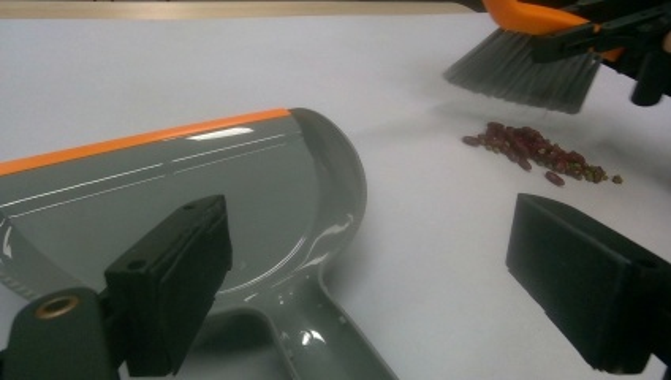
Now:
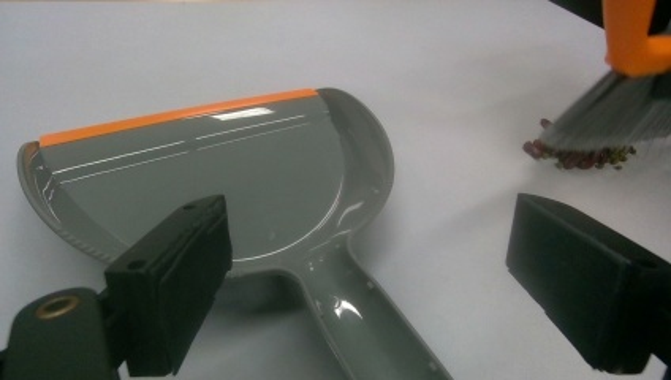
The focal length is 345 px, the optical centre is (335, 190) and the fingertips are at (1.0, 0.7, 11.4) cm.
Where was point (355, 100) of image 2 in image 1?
[326, 120]
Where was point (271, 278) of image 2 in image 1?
[234, 319]
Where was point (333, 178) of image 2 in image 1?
[306, 202]
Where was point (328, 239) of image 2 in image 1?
[298, 270]
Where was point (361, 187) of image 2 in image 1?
[334, 212]
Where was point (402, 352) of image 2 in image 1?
out of view
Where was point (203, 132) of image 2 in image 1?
[180, 154]
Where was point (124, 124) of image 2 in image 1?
[94, 148]
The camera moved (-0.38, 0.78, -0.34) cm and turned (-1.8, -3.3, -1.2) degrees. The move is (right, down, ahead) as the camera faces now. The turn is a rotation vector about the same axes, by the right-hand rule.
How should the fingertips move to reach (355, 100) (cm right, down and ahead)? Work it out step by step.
Same point in image 1: (326, 120)
Lens distortion: small
With the camera's turn undone = (326, 120) rotated by (1.8, 3.3, 1.2) degrees = (347, 109)
Parallax in y = 109 - 100 = 9 px, too small to triangulate
Estimated depth ~ 23.0 cm
Right of the camera = (x - centre x) * depth / focal length = (355 - 335) * 23.0 / 345 = 1.3 cm
Down from the camera = (y - centre y) * depth / focal length = (100 - 190) * 23.0 / 345 = -6.0 cm
From the fingertips = (right, down, depth) - fingertips = (1.3, -6.0, 23.0) - (1.0, 0.7, 11.4) = (0.3, -6.7, 11.6) cm
Between the fingers? no
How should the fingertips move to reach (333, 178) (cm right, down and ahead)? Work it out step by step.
Same point in image 1: (306, 202)
Lens distortion: small
With the camera's turn undone = (306, 202) rotated by (1.8, 3.3, 1.2) degrees = (326, 191)
Parallax in y = 191 - 178 = 13 px
Pixels from centre = 191 - 190 = 1 px
Depth = (focal length * move down - pixels from centre * move ahead) / parallax = (345 * 0.78 - 1 * (-0.34)) / 13 = (269.1 - (-0.34)) / 13 = 269.44 / 13 = 20.7 cm
Right of the camera = (x - centre x) * depth / focal length = (333 - 335) * 20.7 / 345 = -0.1 cm
Down from the camera = (y - centre y) * depth / focal length = (178 - 190) * 20.7 / 345 = -0.7 cm
From the fingertips = (right, down, depth) - fingertips = (-0.1, -0.7, 20.7) - (1.0, 0.7, 11.4) = (-1.1, -1.4, 9.3) cm
Between the fingers? no
